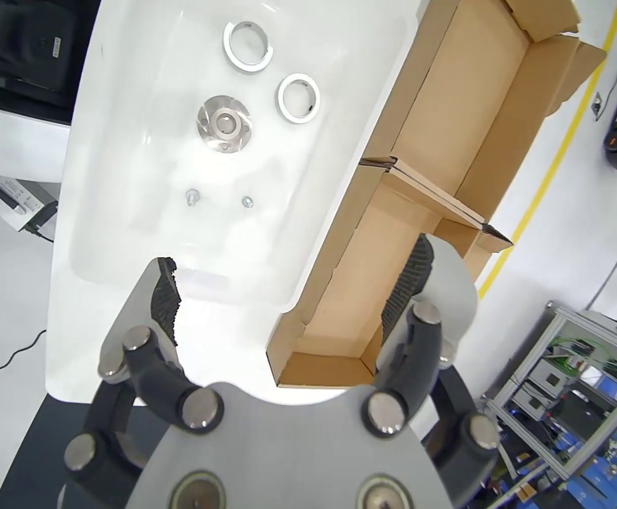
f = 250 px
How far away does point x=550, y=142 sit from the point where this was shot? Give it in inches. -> It's roughly 59.4 inches from the lens.
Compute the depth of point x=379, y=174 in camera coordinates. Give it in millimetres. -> 276 millimetres from the camera.
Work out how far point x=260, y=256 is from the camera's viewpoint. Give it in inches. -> It's roughly 13.0 inches from the lens.
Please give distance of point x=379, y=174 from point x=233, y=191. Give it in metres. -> The distance is about 0.169 metres.
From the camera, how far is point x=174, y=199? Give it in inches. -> The depth is 10.4 inches.
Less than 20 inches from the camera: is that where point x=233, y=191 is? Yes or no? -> yes
